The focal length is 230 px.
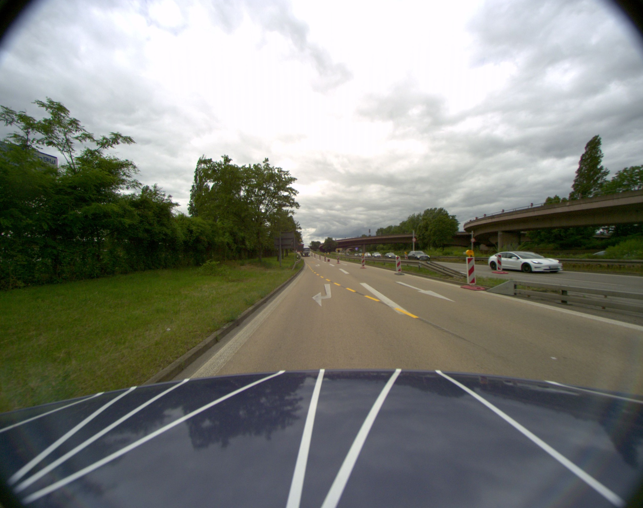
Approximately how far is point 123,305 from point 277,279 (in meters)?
7.45

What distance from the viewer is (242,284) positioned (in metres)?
11.3

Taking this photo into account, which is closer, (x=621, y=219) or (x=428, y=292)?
(x=428, y=292)

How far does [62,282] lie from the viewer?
27.3 ft

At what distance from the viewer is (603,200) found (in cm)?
2334

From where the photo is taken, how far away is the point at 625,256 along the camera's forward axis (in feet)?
42.5

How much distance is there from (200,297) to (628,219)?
39242 millimetres

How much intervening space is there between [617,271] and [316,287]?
1692 centimetres

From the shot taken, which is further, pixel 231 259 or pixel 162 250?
pixel 231 259

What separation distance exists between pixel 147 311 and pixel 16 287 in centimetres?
501

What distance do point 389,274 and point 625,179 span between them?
1831 inches

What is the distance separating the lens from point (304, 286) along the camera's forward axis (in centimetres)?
1195

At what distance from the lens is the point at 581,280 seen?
1144cm

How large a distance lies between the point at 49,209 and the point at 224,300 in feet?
21.2

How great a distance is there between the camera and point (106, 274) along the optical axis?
1011 cm

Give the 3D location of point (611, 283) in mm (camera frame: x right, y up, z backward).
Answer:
(13243, -1245, -10348)

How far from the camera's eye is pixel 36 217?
7155mm

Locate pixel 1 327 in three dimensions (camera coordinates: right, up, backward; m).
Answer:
(-6.31, -1.39, -4.44)

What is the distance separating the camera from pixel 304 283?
13201 mm

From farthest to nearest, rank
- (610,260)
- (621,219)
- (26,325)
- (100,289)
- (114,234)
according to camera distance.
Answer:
1. (621,219)
2. (610,260)
3. (114,234)
4. (100,289)
5. (26,325)

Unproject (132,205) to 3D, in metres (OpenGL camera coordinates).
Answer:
(-9.39, 2.52, -11.16)

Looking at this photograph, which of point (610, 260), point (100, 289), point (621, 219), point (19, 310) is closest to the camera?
point (19, 310)

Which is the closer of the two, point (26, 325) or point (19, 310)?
point (26, 325)
